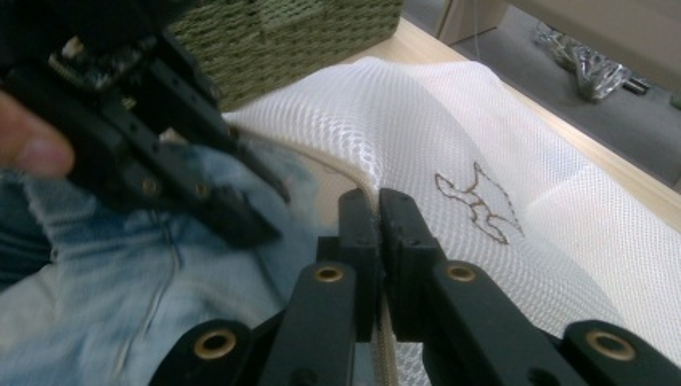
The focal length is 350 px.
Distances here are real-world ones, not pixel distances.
point-to-point distance the spot at x=664, y=47–the spot at x=66, y=119	164.5 centimeters
the spot at x=434, y=307 distance from viewpoint	6.6 centimeters
depth to the spot at x=543, y=209	32.1 centimeters
more remote of the spot at x=389, y=259 and the spot at x=66, y=119	the spot at x=66, y=119
camera range to the spot at x=328, y=18	36.3 centimeters
the spot at x=612, y=32 camera range	123.9 centimeters
